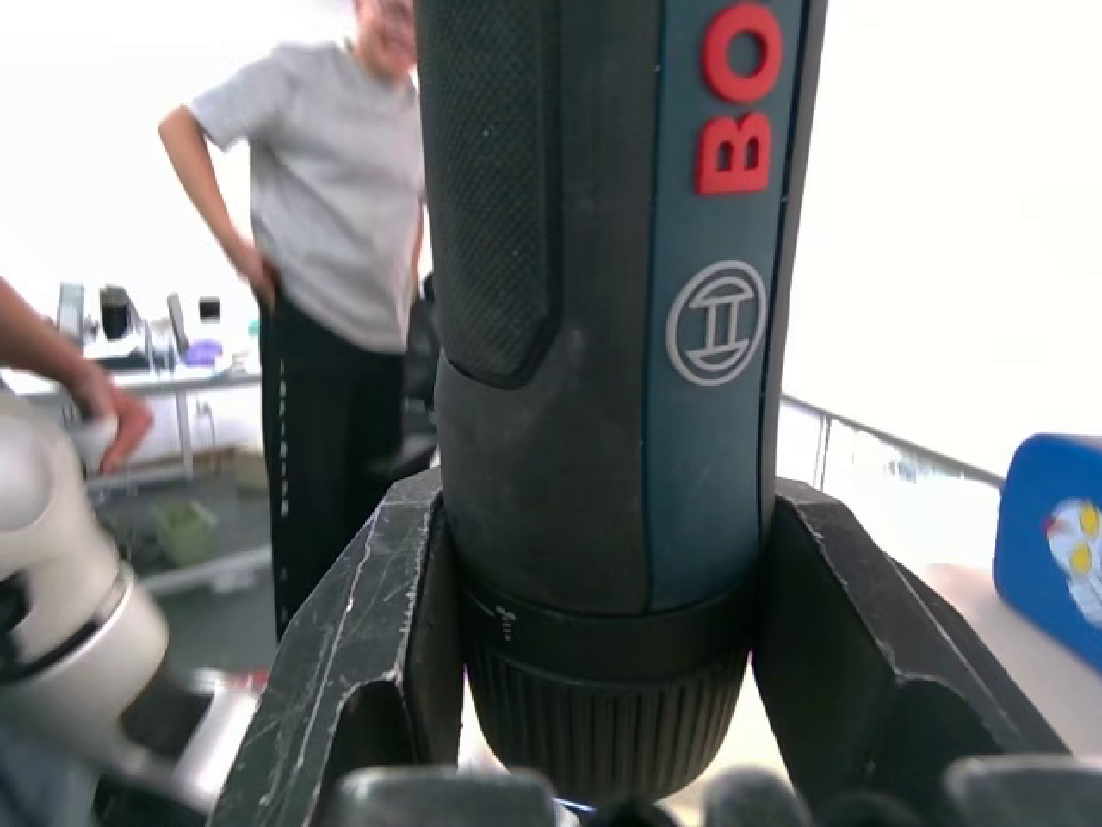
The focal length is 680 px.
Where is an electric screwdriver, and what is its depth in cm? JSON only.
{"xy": [617, 142], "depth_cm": 5.5}
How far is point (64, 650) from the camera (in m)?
0.262
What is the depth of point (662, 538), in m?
0.066
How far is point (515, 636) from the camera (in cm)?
7.4
